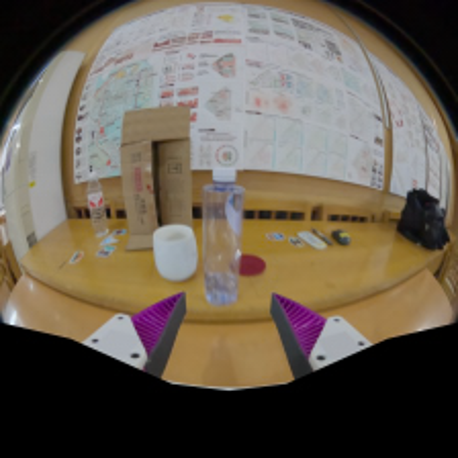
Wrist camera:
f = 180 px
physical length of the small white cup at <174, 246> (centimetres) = 12.1
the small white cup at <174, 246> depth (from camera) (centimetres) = 31.9
